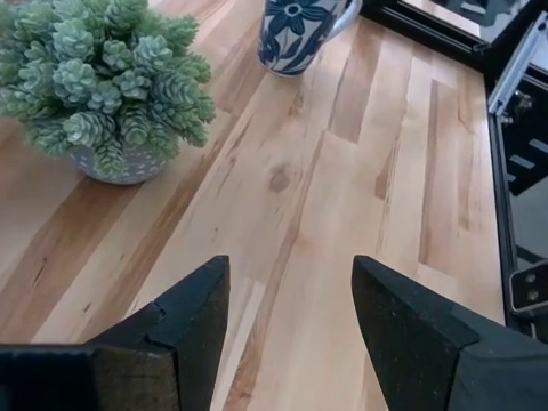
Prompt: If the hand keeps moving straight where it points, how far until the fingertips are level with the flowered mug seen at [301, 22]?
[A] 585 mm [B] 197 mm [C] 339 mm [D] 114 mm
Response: [C] 339 mm

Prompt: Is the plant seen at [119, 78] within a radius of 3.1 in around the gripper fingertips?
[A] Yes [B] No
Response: [B] No

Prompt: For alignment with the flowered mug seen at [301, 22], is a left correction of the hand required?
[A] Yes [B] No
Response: [B] No

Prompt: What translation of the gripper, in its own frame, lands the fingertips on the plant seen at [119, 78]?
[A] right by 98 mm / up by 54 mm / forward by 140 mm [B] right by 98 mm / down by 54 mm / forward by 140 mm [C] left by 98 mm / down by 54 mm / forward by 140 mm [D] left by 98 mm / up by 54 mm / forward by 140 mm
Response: [D] left by 98 mm / up by 54 mm / forward by 140 mm

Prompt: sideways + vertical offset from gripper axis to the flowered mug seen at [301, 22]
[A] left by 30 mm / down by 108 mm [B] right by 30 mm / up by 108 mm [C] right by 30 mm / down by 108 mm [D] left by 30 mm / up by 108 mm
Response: [B] right by 30 mm / up by 108 mm

